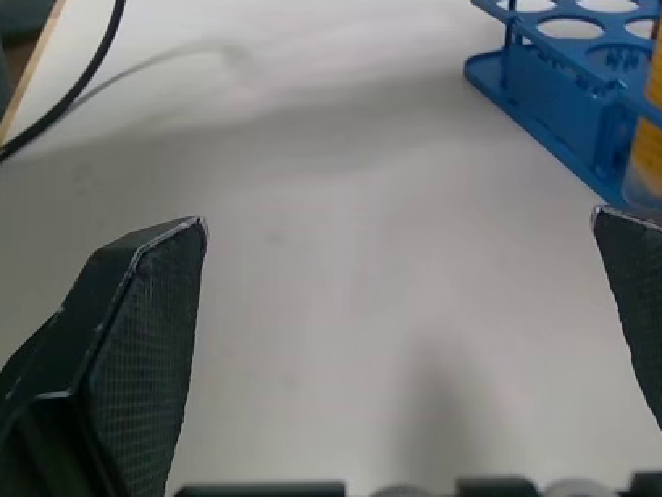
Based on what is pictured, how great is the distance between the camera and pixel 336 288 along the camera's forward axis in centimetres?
20.7

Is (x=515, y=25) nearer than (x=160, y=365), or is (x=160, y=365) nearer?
(x=160, y=365)

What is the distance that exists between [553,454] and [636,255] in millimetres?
84

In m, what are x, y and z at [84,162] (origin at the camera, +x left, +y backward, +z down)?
(0.106, -0.278, -0.037)

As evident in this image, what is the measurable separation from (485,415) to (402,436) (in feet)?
0.074

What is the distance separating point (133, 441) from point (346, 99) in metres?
0.253

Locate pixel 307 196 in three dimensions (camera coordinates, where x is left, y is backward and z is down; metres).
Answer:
(0.009, -0.247, -0.020)

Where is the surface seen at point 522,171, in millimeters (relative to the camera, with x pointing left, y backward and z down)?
(-77, -252, -31)

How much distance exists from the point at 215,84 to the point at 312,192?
0.112m

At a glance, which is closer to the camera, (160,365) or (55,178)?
(160,365)

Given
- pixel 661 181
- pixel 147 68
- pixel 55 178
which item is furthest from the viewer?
pixel 147 68

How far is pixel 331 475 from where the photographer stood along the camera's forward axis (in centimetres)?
15.8

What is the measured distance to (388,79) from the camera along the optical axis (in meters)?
0.317

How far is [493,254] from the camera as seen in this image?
216 mm

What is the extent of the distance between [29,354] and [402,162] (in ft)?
0.690

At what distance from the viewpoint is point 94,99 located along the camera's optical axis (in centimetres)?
32.5

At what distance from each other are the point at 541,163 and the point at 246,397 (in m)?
0.153

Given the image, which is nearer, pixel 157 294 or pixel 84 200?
pixel 157 294

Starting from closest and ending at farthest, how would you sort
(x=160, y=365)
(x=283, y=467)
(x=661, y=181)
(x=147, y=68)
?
(x=160, y=365)
(x=283, y=467)
(x=661, y=181)
(x=147, y=68)

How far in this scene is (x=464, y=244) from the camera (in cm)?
22.0

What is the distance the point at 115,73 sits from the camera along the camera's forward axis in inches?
13.61

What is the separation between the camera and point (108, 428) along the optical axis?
66mm

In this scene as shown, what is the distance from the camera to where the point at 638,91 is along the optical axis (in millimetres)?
212
